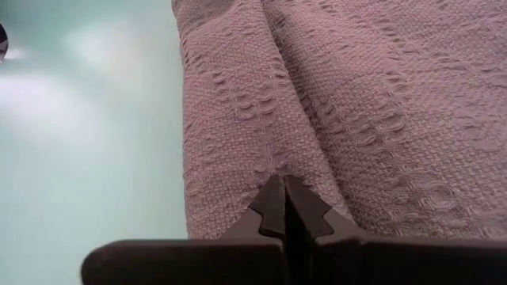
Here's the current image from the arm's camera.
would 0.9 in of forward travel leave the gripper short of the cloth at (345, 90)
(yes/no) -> Yes
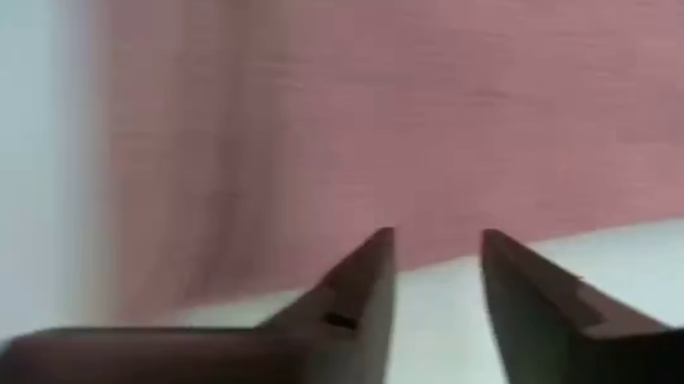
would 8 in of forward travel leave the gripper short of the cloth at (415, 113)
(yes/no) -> No
